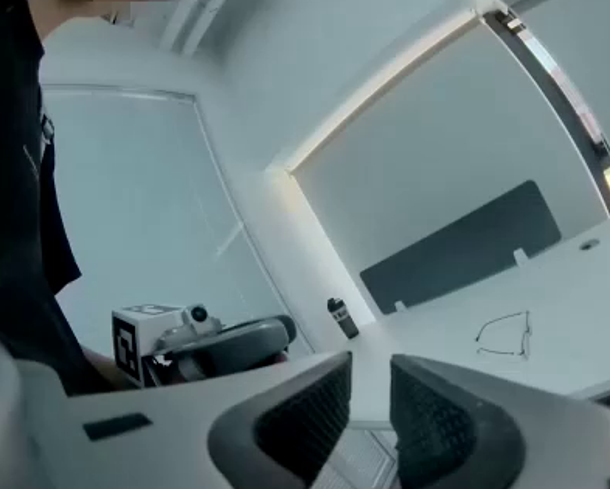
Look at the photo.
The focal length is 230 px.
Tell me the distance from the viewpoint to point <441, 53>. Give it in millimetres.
approx. 719 millimetres
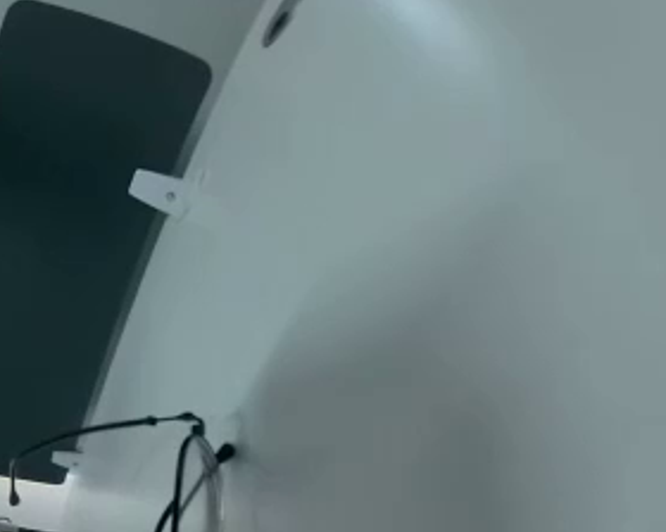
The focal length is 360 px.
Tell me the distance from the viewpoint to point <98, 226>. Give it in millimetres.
approx. 389 millimetres
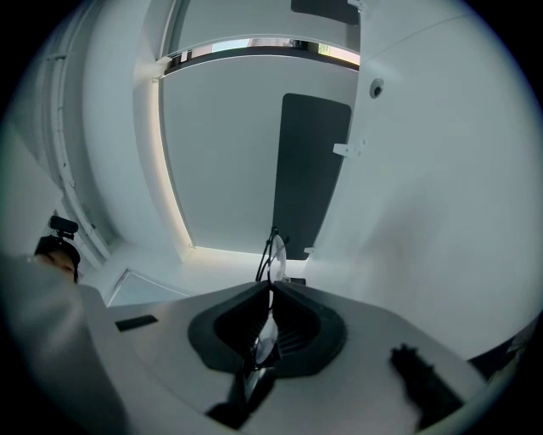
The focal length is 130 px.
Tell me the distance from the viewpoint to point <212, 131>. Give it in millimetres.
approx. 548 millimetres
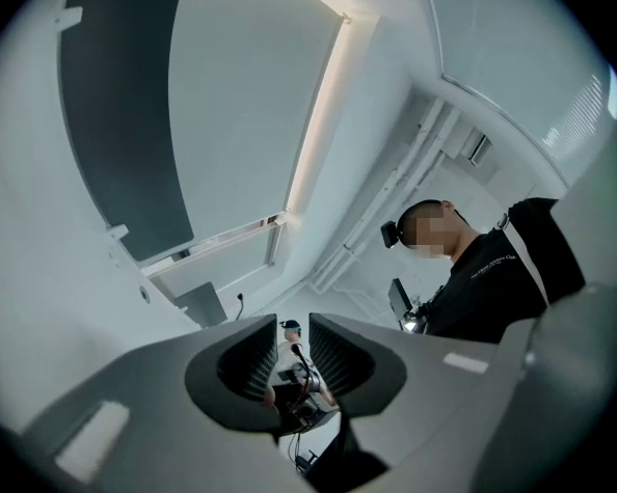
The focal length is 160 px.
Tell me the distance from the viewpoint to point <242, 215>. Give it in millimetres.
approx. 915 millimetres
